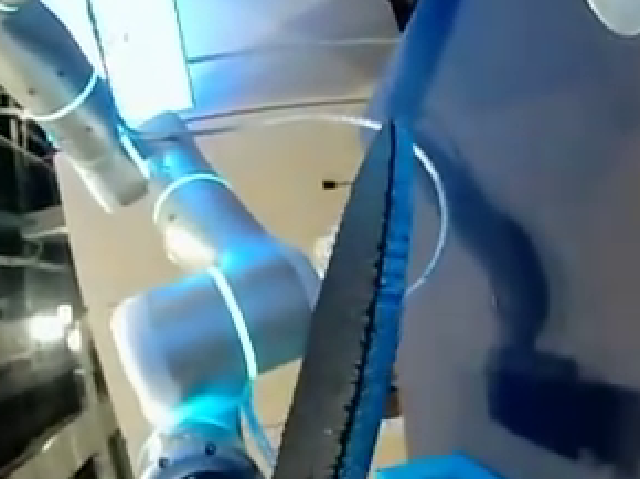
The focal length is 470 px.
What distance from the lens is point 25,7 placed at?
33.1 centimetres

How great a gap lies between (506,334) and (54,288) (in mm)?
7526

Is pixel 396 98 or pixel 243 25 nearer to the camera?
pixel 396 98

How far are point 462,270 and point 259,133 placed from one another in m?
1.663

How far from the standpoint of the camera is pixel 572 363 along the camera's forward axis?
0.380 meters

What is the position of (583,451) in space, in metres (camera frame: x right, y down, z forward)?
(0.253, 0.179, 0.351)

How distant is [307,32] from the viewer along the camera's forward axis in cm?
224.0

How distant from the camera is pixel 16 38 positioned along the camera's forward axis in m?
0.339

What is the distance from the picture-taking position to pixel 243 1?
86.79 inches

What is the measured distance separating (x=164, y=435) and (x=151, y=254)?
1.925m

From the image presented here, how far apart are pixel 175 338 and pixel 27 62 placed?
30.3cm

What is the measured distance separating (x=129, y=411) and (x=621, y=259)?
232.8cm

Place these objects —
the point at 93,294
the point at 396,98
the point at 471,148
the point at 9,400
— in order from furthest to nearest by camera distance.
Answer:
the point at 9,400 → the point at 93,294 → the point at 396,98 → the point at 471,148

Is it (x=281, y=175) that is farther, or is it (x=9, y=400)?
(x=9, y=400)

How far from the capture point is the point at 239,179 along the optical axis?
2.107 meters

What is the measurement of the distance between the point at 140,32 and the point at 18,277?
5.744 meters

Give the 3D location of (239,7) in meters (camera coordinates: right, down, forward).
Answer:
(-0.369, -1.222, 2.196)

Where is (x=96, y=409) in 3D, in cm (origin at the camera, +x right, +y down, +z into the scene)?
(-377.7, 280.5, 685.2)

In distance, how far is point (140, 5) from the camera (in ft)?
5.315

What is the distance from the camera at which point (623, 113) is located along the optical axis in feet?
0.940

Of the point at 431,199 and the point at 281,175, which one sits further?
the point at 281,175

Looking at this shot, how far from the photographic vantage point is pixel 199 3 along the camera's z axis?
2.162 metres

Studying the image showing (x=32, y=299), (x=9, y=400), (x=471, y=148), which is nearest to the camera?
(x=471, y=148)
